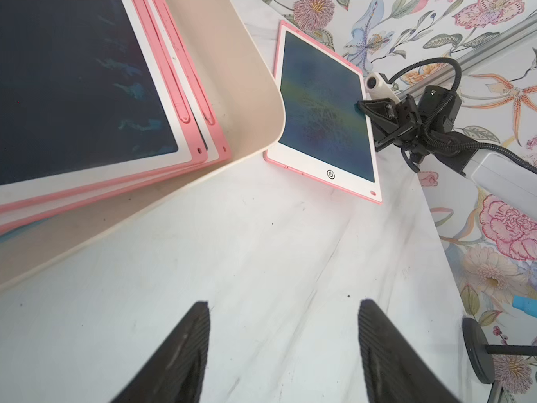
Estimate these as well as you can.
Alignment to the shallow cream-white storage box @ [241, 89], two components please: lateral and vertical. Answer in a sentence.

The move is 4.3 cm to the left and 3.7 cm up.

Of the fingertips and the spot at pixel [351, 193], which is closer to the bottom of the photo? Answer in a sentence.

The fingertips are closer to the bottom edge than the spot at pixel [351, 193].

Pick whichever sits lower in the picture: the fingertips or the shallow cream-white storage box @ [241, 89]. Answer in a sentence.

In the picture, the fingertips appear lower than the shallow cream-white storage box @ [241, 89].

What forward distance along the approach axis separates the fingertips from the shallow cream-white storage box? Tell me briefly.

The shallow cream-white storage box: 19.6 cm.

